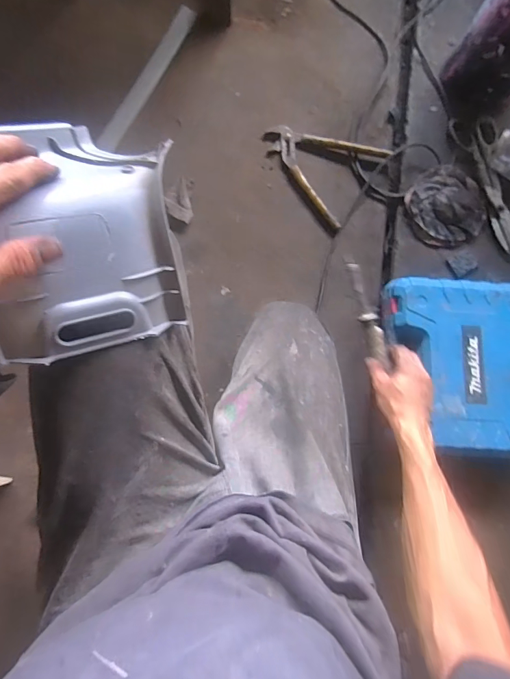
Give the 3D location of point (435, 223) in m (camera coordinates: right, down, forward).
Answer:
(0.337, -0.219, 0.732)

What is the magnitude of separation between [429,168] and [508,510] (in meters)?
0.614

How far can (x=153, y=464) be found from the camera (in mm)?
355

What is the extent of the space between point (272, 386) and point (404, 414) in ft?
0.570

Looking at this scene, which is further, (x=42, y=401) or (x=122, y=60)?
(x=122, y=60)

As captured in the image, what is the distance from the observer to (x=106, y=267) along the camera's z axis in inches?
11.64

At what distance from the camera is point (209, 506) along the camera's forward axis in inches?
15.46

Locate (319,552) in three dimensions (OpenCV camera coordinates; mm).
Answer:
(60, 198, 393)

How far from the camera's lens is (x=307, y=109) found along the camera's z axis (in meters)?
0.770

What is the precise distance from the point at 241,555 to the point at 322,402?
7.84 inches

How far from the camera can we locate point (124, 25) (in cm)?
75.8

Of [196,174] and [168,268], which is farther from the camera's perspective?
[196,174]

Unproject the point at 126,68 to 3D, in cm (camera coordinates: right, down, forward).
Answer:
(-27.5, -58.2, 78.6)

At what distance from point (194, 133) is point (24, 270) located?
0.602m

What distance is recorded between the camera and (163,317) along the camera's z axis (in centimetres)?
33.7

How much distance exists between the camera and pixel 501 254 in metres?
0.736

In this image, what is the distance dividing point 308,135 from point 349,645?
30.11 inches

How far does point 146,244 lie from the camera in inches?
12.24

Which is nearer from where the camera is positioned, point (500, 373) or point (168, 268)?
point (168, 268)

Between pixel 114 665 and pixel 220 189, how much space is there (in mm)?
680

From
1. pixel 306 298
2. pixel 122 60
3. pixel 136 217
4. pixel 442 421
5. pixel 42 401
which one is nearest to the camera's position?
pixel 136 217

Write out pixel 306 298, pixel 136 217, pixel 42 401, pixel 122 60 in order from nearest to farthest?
pixel 136 217 → pixel 42 401 → pixel 306 298 → pixel 122 60

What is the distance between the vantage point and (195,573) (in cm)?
36.0
